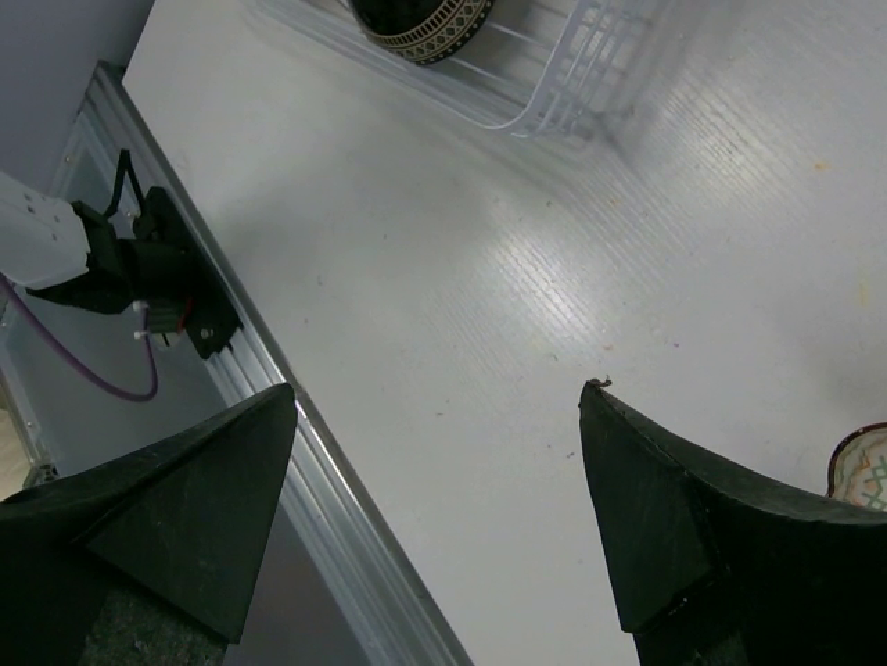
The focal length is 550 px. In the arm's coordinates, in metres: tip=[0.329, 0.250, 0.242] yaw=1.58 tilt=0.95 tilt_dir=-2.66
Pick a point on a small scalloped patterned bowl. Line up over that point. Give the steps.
Small scalloped patterned bowl: pixel (862, 469)
Where the gripper would land: (644, 340)
Gap right in the image ≈ 0.113 m
Gap up in the image ≈ -0.060 m
Image right, in the arm's axes = (cos(yaw), sin(yaw)) = (cos(1.58), sin(1.58)) = (-0.009, 1.000)
Image up, in the arm's axes = (-sin(yaw), cos(yaw)) = (-1.000, -0.009)
Move = gap right * image right + gap up * image up = 0.113 * (-0.009, 1.000) + (-0.060) * (-1.000, -0.009) = (0.059, 0.114) m
Target = tip + move = (0.329, 0.250) + (0.059, 0.114) = (0.388, 0.364) m
Length of the move = sqrt(0.059^2 + 0.114^2) = 0.128 m
Lined up to begin with (within 0.02 m)? 0.128 >= 0.02, so no
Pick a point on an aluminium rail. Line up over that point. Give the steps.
Aluminium rail: pixel (340, 527)
Where the gripper would land: (644, 340)
Gap right in the image ≈ -0.265 m
Gap up in the image ≈ -0.184 m
Image right, in the arm's axes = (cos(yaw), sin(yaw)) = (cos(1.58), sin(1.58)) = (-0.009, 1.000)
Image up, in the arm's axes = (-sin(yaw), cos(yaw)) = (-1.000, -0.009)
Move = gap right * image right + gap up * image up = -0.265 * (-0.009, 1.000) + (-0.184) * (-1.000, -0.009) = (0.186, -0.263) m
Target = tip + move = (0.329, 0.250) + (0.186, -0.263) = (0.515, -0.013) m
Length of the move = sqrt(0.186^2 + (-0.263)^2) = 0.322 m
Lined up to begin with (within 0.02 m)? 0.322 >= 0.02, so no
